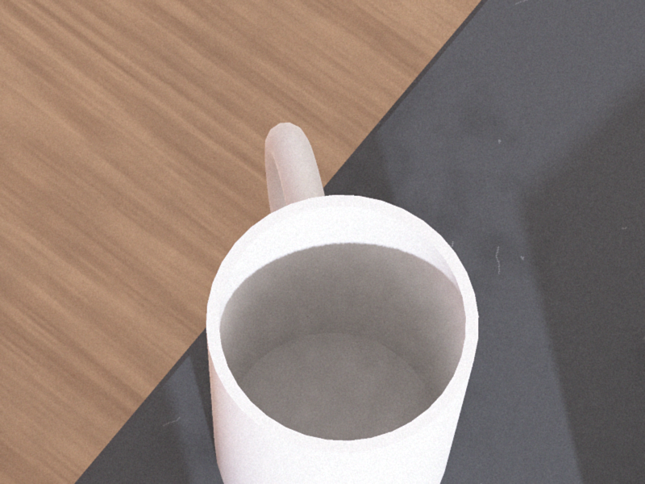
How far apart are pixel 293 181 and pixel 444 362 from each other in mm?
68

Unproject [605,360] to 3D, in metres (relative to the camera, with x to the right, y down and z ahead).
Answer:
(0.080, 0.034, 0.682)

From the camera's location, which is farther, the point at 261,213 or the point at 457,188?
the point at 261,213

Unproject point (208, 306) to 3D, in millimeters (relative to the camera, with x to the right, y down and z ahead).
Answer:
(-27, 15, 579)

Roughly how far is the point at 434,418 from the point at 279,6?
845 millimetres

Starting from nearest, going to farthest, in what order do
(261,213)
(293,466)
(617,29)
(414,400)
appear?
(293,466) < (414,400) < (617,29) < (261,213)

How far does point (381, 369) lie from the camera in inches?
26.60

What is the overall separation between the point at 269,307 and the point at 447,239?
75mm

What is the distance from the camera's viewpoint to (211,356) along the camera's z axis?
0.57 meters

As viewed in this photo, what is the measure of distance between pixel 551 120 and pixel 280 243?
13.8cm

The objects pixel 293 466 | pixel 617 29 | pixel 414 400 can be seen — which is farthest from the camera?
pixel 617 29

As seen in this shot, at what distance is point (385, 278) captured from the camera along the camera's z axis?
62.9 cm

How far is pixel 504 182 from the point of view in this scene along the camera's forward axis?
701 millimetres

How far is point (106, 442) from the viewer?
1.30 m

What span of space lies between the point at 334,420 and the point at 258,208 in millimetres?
684

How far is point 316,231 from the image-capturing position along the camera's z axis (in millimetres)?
603

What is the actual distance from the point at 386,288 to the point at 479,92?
0.10 metres

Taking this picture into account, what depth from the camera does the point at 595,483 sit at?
66.9 centimetres

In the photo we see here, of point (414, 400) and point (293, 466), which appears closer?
point (293, 466)

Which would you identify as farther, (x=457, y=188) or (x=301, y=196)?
(x=457, y=188)

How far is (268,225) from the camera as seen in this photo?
0.59 metres

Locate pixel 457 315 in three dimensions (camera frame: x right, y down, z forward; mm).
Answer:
(33, 18, 595)

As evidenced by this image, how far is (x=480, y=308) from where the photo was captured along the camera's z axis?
2.254 ft
